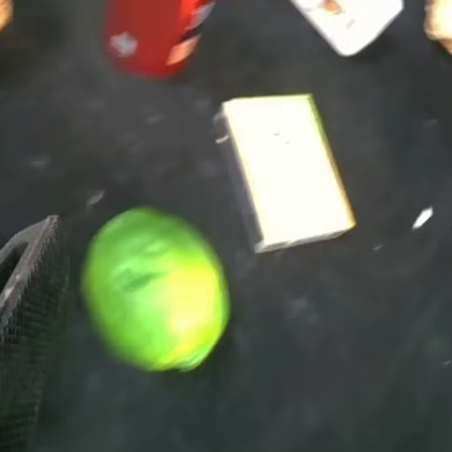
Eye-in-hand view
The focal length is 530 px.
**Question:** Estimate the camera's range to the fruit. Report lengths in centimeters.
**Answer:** 23.6 cm

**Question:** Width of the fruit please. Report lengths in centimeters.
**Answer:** 6.9 cm

